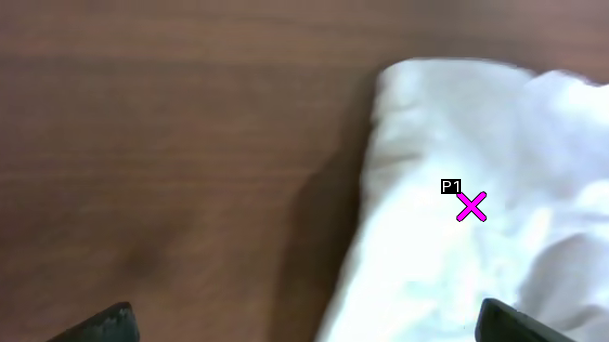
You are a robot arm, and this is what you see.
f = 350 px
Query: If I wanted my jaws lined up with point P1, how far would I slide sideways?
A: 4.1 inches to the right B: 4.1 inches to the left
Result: A
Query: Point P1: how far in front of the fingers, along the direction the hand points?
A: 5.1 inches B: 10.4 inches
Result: A
